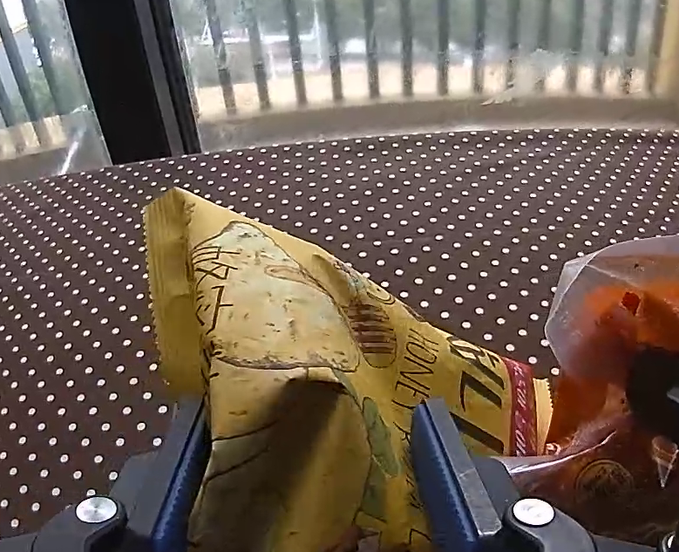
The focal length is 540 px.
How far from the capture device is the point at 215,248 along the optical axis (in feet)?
0.382

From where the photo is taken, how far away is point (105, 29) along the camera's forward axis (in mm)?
409

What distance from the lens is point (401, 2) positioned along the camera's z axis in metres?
0.496

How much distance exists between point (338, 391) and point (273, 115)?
0.524m

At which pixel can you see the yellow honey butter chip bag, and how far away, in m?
[307,364], 0.100 m

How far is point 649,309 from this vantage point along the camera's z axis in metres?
0.116

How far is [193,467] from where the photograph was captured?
91 mm

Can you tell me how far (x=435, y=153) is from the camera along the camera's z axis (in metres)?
0.373

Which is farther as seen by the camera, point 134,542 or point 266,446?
point 266,446

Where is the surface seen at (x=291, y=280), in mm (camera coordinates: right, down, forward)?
(-10, 1, 116)

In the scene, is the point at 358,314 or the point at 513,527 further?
the point at 358,314

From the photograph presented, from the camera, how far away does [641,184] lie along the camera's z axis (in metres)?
0.338

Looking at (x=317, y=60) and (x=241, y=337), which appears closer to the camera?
(x=241, y=337)

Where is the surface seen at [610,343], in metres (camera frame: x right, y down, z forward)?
(0.070, 0.017, 0.125)

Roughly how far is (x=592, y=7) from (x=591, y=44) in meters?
0.046

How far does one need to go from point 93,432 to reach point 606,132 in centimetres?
42.1

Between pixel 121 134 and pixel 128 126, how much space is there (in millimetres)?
12

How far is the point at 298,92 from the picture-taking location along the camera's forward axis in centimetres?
56.1
